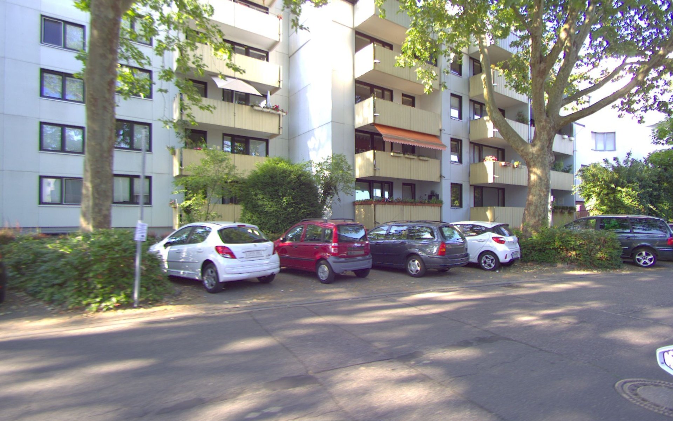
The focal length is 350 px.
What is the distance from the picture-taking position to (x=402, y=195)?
19367mm

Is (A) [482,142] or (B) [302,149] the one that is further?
(A) [482,142]

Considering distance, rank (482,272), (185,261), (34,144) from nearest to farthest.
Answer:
(185,261) → (482,272) → (34,144)

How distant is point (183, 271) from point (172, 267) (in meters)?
0.44

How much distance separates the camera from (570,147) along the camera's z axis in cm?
2795

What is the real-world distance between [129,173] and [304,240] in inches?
545

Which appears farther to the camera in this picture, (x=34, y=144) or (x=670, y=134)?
(x=670, y=134)

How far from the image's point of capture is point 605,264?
37.0ft

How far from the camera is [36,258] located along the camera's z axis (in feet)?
23.8

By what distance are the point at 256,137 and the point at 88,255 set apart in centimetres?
1673

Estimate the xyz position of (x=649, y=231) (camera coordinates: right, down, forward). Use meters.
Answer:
(10.88, 0.60, 12.09)

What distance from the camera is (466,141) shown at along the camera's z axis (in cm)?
2295

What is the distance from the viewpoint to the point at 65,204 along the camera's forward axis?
18.9 meters

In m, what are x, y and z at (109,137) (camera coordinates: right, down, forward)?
(-4.94, -1.57, 7.41)

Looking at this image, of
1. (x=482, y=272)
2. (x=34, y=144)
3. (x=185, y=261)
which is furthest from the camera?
(x=34, y=144)

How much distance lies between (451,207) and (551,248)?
10.2m

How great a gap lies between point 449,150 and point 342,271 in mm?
18481

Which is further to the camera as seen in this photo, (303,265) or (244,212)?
(244,212)

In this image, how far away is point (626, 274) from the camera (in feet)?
30.8

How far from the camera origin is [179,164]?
1756 centimetres

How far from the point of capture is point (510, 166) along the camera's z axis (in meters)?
22.8

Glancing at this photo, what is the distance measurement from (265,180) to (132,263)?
25.2ft

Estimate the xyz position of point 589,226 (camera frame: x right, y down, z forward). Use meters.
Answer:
(9.01, 0.45, 12.41)
